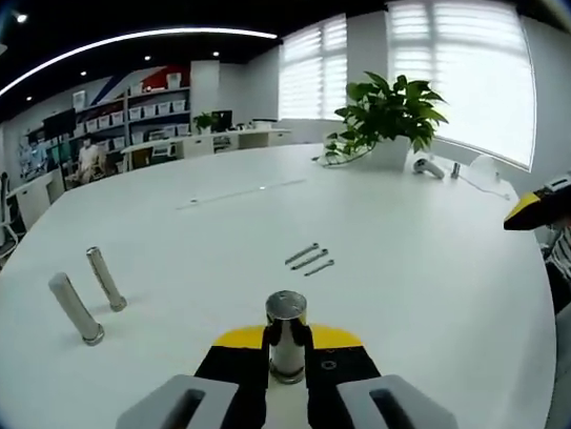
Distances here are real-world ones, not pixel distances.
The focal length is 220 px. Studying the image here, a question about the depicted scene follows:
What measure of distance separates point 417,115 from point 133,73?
18.642 ft

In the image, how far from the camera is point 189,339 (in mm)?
136

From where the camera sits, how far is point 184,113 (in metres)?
4.260

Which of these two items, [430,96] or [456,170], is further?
[456,170]

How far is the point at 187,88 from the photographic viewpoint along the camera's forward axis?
13.478 feet

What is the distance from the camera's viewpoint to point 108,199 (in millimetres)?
435

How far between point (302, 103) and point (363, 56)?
1449 mm

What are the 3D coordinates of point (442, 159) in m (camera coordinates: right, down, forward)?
(1.159, -0.429, 1.316)

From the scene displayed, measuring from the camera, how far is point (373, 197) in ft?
1.429

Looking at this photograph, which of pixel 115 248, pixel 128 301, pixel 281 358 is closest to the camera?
pixel 281 358

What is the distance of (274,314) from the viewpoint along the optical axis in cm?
9.6

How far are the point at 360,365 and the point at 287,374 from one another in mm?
71

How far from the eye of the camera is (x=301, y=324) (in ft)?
0.319

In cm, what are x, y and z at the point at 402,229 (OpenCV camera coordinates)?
(17.7, 2.1, 30.4)

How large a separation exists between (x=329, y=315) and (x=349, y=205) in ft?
0.832

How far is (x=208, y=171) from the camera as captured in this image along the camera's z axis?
0.626 m

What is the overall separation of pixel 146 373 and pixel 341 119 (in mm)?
3270

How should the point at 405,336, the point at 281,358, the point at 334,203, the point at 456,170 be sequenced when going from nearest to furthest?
the point at 281,358
the point at 405,336
the point at 334,203
the point at 456,170

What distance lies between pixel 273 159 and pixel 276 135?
259.0 centimetres

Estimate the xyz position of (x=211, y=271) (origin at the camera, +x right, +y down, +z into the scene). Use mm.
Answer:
(-75, 58, 213)

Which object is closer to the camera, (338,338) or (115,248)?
(338,338)

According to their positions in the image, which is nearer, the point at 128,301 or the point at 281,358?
the point at 281,358

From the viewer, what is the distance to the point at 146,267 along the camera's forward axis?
0.693 feet
